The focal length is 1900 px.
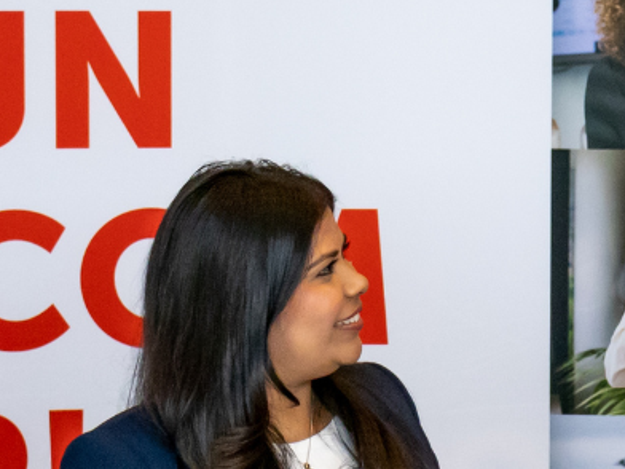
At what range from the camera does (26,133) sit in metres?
3.21

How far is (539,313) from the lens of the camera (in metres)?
3.15

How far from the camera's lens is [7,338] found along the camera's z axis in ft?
10.6

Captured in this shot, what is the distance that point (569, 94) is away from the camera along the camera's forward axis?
10.9ft

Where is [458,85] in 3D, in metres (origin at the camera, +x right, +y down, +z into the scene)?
(0.24, -0.25, 3.14)

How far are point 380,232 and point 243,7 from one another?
1.42ft

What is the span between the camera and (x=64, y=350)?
3.24 m

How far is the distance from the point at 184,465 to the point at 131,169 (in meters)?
1.19

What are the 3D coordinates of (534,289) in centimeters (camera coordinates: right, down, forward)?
(37, 9, 314)

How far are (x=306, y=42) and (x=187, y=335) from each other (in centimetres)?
110

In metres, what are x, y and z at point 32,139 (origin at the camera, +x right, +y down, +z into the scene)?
(-0.45, -0.16, 3.21)

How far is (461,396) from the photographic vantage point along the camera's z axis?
3.17 meters

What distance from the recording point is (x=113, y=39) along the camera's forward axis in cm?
319

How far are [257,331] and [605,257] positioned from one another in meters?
1.32

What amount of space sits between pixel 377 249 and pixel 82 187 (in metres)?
0.50

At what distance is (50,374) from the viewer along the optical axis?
324cm

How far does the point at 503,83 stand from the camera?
313cm
